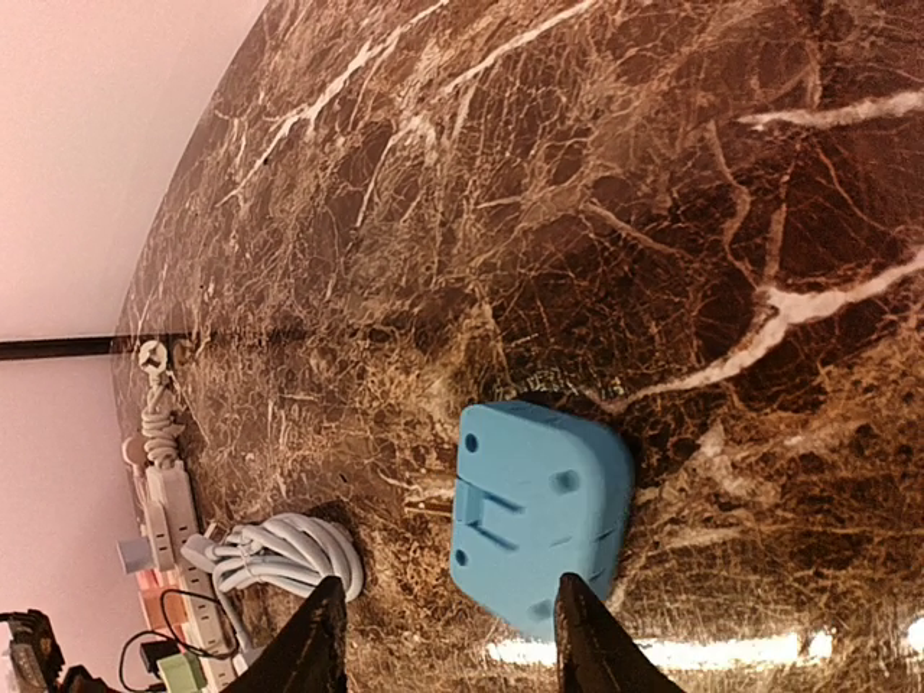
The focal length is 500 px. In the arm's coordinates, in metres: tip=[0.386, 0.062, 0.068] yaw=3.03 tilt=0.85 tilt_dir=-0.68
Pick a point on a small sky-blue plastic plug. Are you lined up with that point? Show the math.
Small sky-blue plastic plug: at (542, 534)
Where the gripper would land if lowered straight down: (556, 538)
Error right in the picture ≈ -0.005 m
Error up in the picture ≈ 0.000 m
Picture right, in the arm's axes = (cos(yaw), sin(yaw)) = (cos(3.03), sin(3.03)) = (-0.994, 0.111)
Picture up, in the arm's axes = (-sin(yaw), cos(yaw)) = (-0.111, -0.994)
Move = error right × picture right + error up × picture up = -0.005 × (-0.994, 0.111) + 0.000 × (-0.111, -0.994) = (0.005, -0.001) m
Goal = tip + move = (0.386, 0.062) + (0.005, -0.001) = (0.391, 0.061) m
Length of the move = √(0.005² + (-0.001)²) = 0.005 m
Lined up (within 0.02 m)? 0.005 < 0.02, so yes
